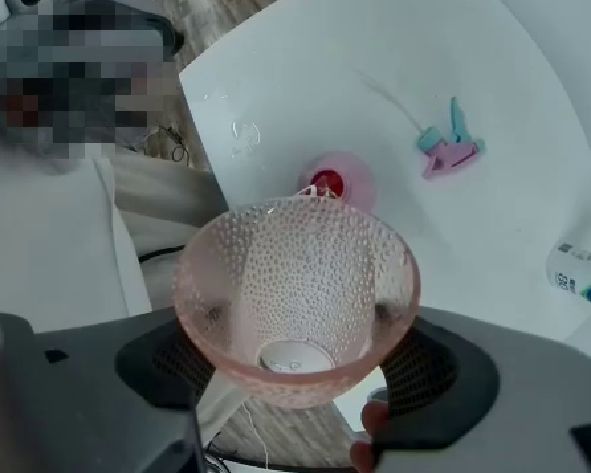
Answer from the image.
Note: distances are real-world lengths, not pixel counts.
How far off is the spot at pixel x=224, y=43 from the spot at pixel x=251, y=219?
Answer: Best guess: 0.398 meters.
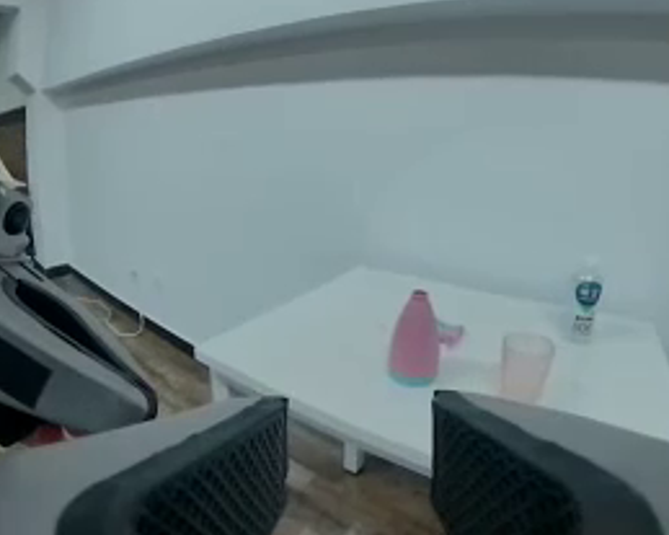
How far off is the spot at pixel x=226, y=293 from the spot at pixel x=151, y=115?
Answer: Best guess: 1.013 meters.
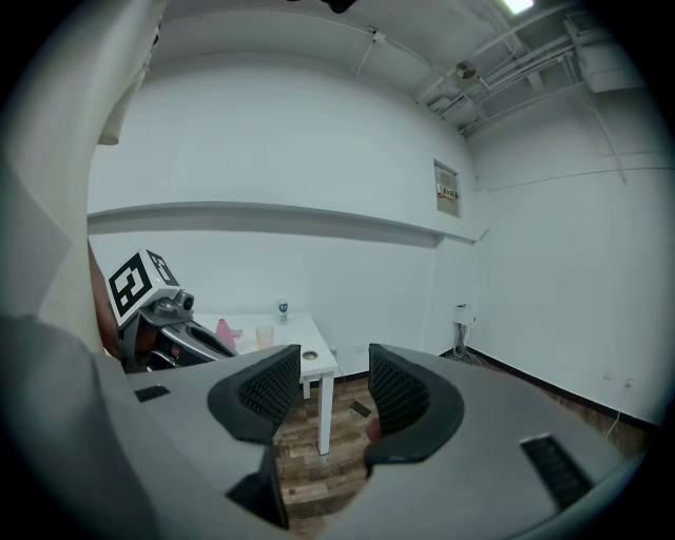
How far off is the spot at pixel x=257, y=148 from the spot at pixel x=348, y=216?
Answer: Best guess: 0.793 meters.
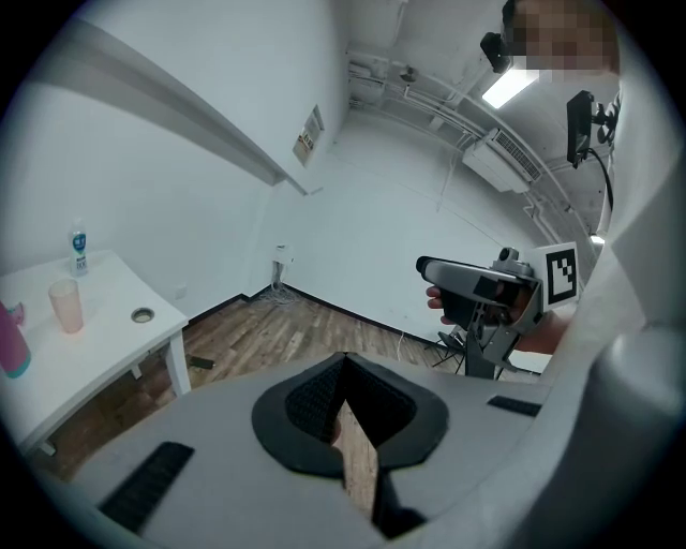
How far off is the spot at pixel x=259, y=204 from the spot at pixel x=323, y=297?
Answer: Best guess: 1.589 meters.
